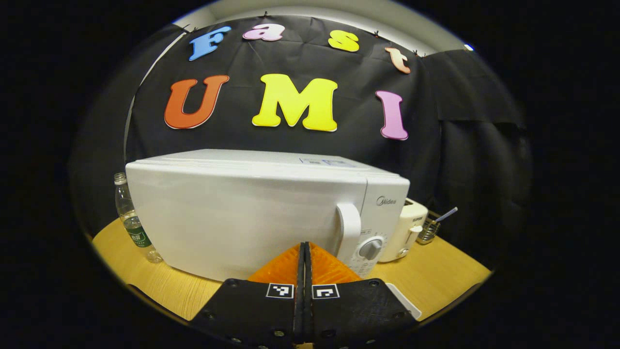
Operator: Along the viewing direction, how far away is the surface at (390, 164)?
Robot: Approximately 64.5cm.
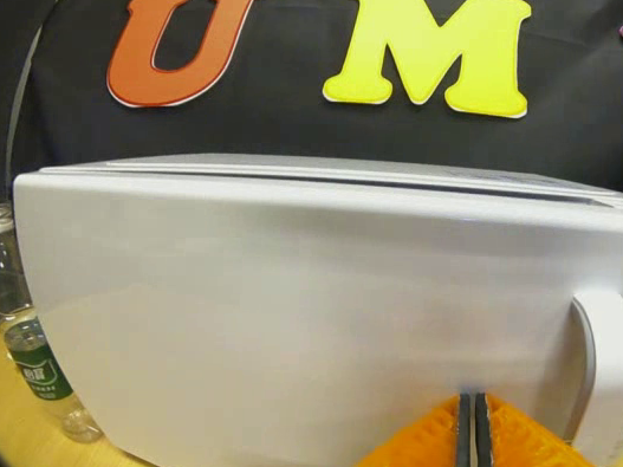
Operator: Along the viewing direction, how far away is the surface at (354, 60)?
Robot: Approximately 57.2cm.
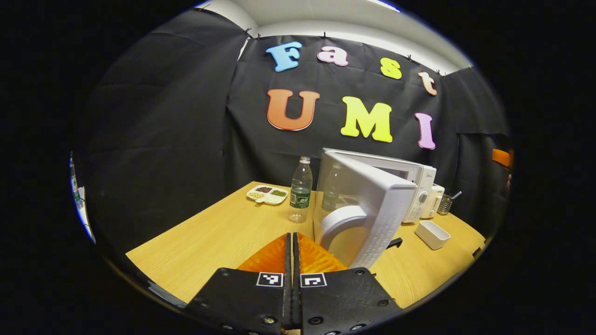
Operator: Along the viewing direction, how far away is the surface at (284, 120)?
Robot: Approximately 79.2cm.
